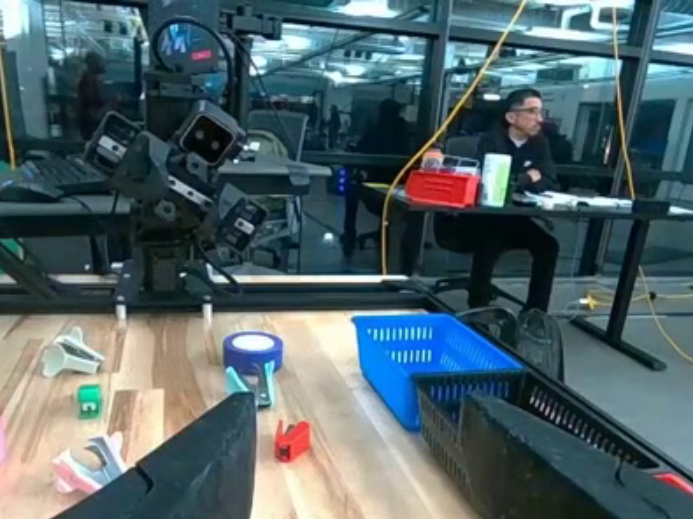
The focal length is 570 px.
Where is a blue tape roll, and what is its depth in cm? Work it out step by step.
Location: (253, 348)
Endpoints: (223, 353), (283, 353)
Size in the image = 283 − 223 = 60 px
True size ≈ 6.1 cm
Distance = focal length × true size / size in the image = 570 × 6.1 / 60 = 58.0 cm
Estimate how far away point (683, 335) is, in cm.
352.0
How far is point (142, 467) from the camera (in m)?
0.074
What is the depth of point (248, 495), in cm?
9.6
